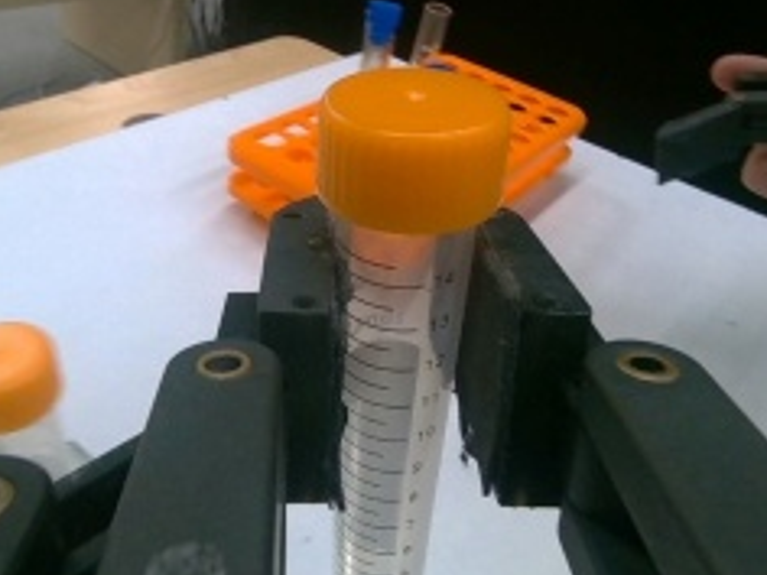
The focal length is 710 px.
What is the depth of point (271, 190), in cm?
40.2
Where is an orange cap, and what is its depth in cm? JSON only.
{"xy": [411, 121], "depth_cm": 8.1}
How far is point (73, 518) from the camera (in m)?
0.067
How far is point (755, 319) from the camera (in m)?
0.403
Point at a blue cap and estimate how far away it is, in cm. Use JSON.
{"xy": [381, 11], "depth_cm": 35.5}
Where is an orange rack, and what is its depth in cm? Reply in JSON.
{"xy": [274, 147], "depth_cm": 38.9}
